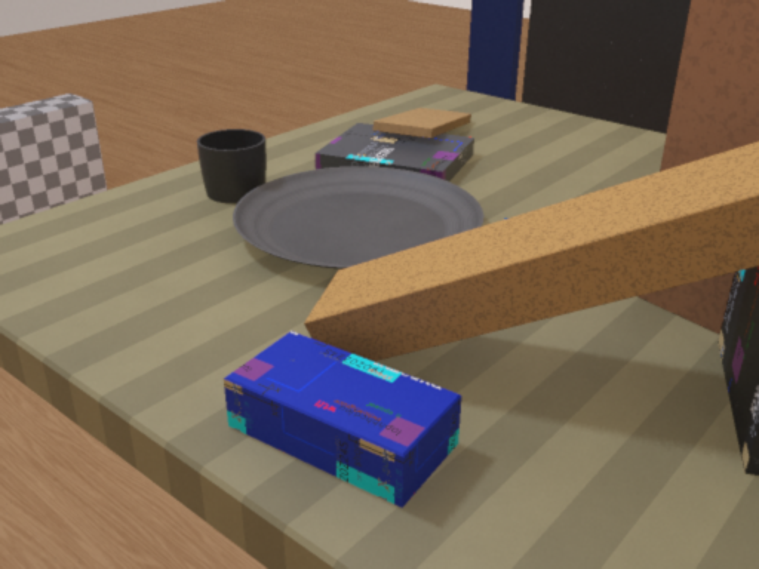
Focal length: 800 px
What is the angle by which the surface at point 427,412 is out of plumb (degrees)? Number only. 90
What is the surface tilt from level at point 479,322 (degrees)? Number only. 90
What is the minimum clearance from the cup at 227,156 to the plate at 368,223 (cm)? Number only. 0.6
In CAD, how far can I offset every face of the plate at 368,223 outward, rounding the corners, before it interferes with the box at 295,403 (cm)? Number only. 8.5
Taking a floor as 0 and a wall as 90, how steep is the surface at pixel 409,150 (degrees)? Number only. 0
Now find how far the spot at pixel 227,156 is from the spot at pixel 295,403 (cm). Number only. 26.0
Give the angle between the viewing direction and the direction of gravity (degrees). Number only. 61
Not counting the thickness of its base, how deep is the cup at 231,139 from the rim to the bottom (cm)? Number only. 3.1
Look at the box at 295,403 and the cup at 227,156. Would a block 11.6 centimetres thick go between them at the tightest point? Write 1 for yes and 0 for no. 1
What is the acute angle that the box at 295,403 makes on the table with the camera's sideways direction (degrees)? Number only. 33
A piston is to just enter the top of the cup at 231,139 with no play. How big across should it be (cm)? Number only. 4.2
